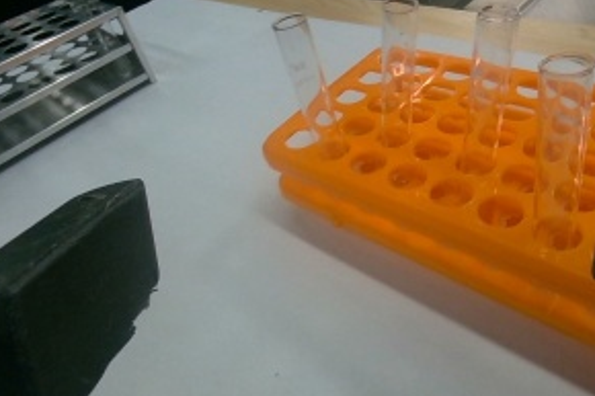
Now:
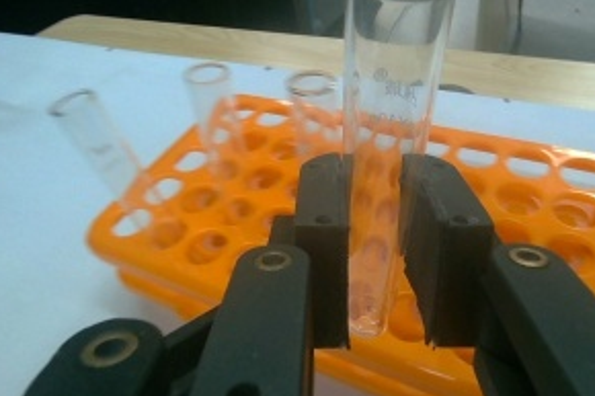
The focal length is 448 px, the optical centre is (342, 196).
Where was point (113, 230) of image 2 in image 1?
[286, 143]
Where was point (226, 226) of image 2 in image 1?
[384, 147]
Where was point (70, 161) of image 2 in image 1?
[230, 99]
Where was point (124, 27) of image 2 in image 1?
out of view
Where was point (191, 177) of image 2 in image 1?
[351, 108]
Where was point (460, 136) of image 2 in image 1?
out of view
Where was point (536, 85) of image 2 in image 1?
out of view
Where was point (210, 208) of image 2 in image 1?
[369, 132]
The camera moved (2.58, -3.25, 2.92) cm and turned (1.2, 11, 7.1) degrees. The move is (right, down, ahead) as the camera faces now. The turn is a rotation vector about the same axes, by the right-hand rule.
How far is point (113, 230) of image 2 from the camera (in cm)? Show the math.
Same point in image 1: (286, 143)
Lens distortion: small
Corrected for the turn = (286, 143) rotated by (-1.2, -11, -7.1) degrees = (190, 163)
Shift in x = 190 − 113 = 77 px
Pixels from centre = 190 − 342 = -152 px
Depth = (focal length × move right − pixels from centre × move ahead) / shift = (448 × 2.58 − (-152) × 2.92) / 77 = (1155.84 − (-443.84)) / 77 = 1599.68 / 77 = 20.8 cm
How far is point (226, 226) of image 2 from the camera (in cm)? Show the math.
Same point in image 1: (384, 147)
Lens distortion: small
Corrected for the turn = (384, 147) rotated by (-1.2, -11, -7.1) degrees = (292, 157)
Shift in y = 157 − 226 = -69 px
Pixels from centre = 157 − 196 = -39 px
Depth = (focal length × move down − pixels from centre × move ahead) / shift = (448 × (-3.25) − (-39) × 2.92) / (-69) = (-1456 − (-113.88)) / (-69) = -1342.12 / (-69) = 19.5 cm
